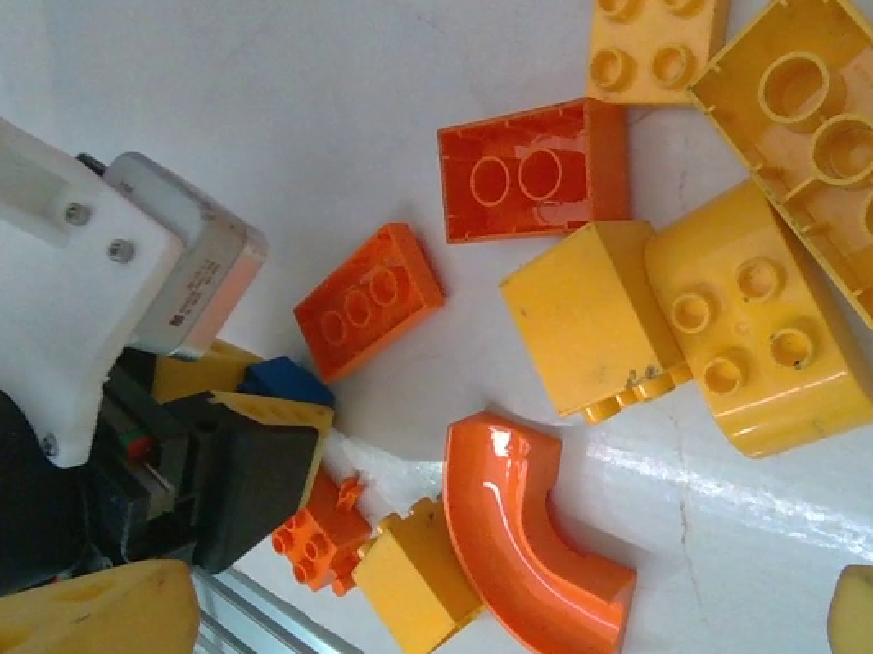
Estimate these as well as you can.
From the hand's current position, the rounded yellow block seen at column 762, row 340 is to the right.
Pointing the fingers straight at the long yellow brick calls for a shift of 7 cm to the right and 5 cm up.
Centering the tool tip on the small yellow block seen at column 413, row 585 calls for a sideways translation of 3 cm to the left.
The gap between the jaw tips and the orange arch is about 10 cm.
